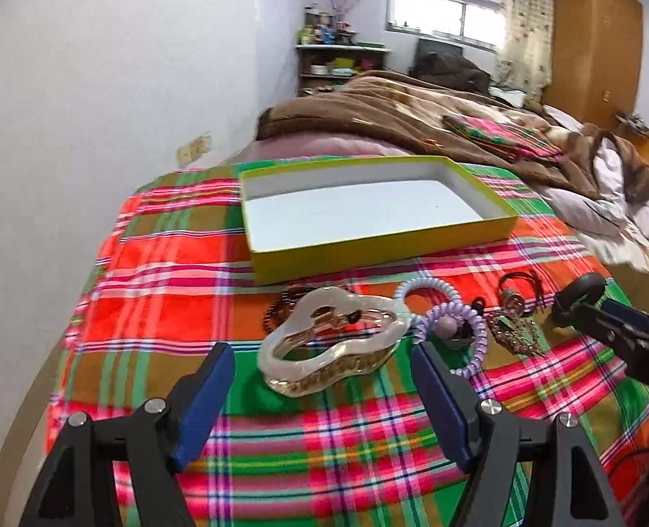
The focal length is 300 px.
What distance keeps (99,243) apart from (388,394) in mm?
982

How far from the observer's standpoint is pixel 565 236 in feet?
0.982

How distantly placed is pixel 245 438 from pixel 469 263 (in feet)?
0.780

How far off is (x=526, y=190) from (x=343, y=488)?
49.1cm

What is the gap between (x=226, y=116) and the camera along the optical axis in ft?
4.341

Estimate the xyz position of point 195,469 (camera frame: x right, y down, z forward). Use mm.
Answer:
(-72, 114, 122)

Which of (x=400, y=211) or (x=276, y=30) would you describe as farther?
(x=276, y=30)

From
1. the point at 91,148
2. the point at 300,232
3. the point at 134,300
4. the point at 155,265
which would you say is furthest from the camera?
the point at 91,148

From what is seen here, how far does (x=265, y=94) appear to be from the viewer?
166.5cm

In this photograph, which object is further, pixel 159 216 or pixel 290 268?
pixel 159 216

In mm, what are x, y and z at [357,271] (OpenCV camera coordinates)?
(27, 7, 243)

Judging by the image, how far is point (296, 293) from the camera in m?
0.220

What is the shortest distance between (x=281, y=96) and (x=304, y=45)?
55.2cm

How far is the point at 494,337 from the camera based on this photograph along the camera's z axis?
0.640 ft

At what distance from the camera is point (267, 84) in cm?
165.1

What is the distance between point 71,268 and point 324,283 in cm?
87.3

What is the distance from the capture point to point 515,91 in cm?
183.3

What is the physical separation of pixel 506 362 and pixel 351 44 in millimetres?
2516

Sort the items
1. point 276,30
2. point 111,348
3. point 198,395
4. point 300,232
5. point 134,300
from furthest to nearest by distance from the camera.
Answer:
point 276,30, point 300,232, point 134,300, point 111,348, point 198,395

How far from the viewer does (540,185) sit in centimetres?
52.7

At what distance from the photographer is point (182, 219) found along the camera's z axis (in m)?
0.292

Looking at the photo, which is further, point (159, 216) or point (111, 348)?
point (159, 216)

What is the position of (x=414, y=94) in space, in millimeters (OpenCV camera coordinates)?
(361, -673, 995)
